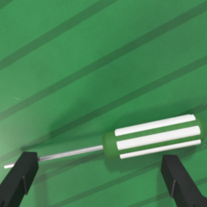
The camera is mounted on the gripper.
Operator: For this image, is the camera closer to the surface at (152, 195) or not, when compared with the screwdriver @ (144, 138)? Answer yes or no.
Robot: No.
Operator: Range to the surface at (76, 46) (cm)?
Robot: 12.9 centimetres.
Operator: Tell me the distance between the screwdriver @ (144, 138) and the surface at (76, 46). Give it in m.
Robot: 0.072 metres.
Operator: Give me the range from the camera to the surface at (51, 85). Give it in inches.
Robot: 5.4 inches.
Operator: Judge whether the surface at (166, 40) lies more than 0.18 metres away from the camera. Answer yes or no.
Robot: No.
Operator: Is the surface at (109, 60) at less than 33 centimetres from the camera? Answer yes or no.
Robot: Yes.
